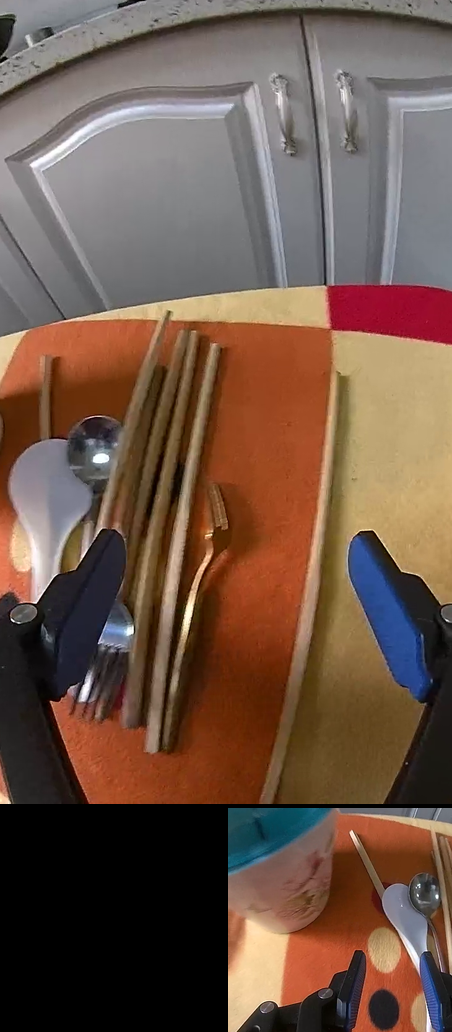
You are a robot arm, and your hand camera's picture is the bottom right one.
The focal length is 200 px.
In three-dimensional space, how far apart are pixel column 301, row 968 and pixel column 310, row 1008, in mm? 97 mm
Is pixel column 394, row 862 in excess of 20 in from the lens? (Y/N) N
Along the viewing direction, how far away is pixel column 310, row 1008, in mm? 74 mm
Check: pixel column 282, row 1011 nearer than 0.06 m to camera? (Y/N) N
